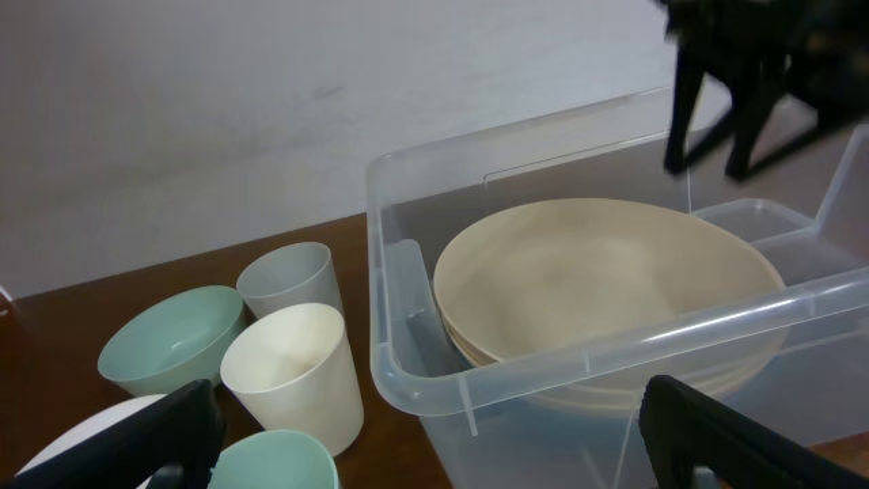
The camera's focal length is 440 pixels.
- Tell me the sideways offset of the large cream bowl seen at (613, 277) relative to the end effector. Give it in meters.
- right: 0.141 metres
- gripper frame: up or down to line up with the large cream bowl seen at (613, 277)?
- down
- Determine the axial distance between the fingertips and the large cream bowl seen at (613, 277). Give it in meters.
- ~0.234 metres
